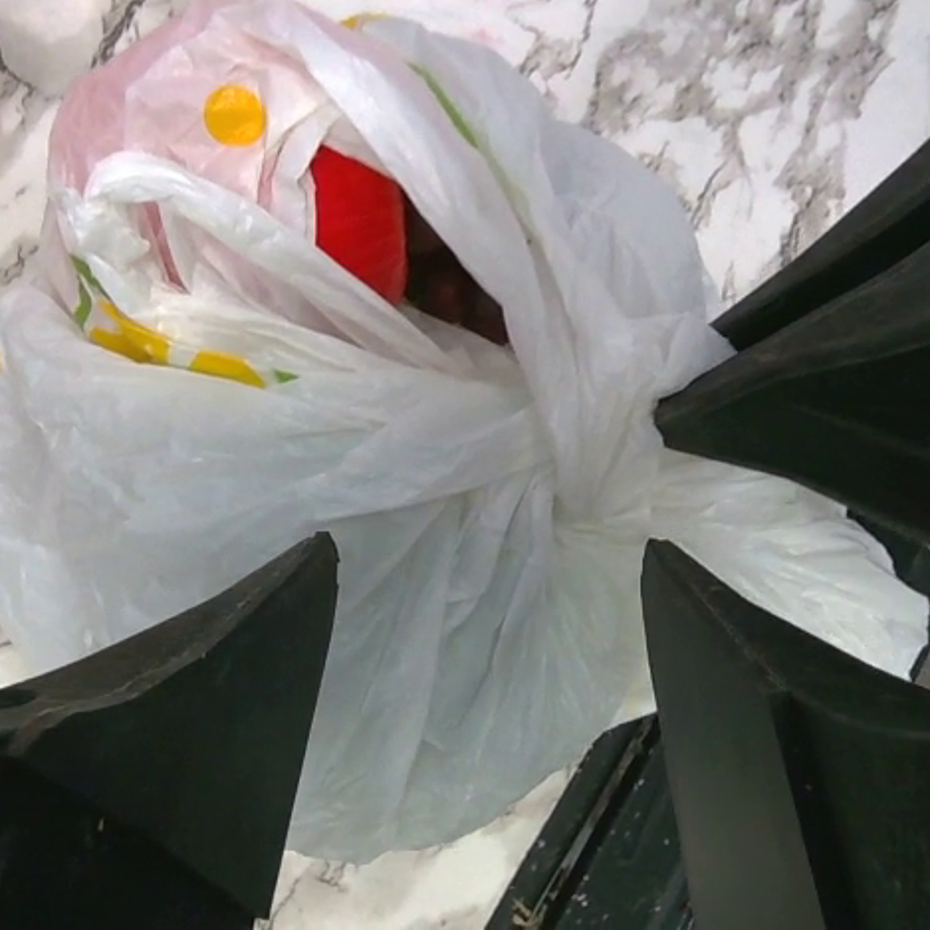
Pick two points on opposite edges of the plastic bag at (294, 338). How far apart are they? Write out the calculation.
Actual span ≈ 17.9 cm
Edge pixels: (129, 67), (556, 768)
Span in the image = √((556 − 129)² + (768 − 67)²) = 821 px
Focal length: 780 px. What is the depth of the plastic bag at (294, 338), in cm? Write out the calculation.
Depth = focal length × actual span ÷ span in the image = 780 × 17.9 ÷ 821 = 17.0 cm
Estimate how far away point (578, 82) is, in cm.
33.5
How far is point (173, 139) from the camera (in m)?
0.146
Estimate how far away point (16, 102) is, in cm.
24.8
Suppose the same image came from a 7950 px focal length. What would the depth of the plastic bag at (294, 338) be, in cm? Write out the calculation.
Depth = focal length × actual span ÷ span in the image = 7950 × 17.9 ÷ 821 = 173.3 cm
